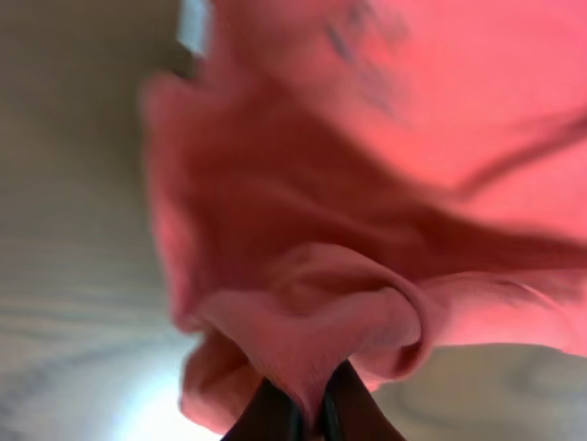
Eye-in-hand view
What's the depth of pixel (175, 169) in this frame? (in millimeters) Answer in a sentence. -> Its depth is about 204 millimetres.
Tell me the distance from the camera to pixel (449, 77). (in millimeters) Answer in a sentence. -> The depth is 227 millimetres.
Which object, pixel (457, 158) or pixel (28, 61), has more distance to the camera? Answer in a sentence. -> My answer is pixel (457, 158).
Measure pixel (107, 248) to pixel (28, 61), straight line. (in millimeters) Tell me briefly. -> Approximately 96 millimetres.
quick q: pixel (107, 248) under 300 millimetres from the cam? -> Yes.
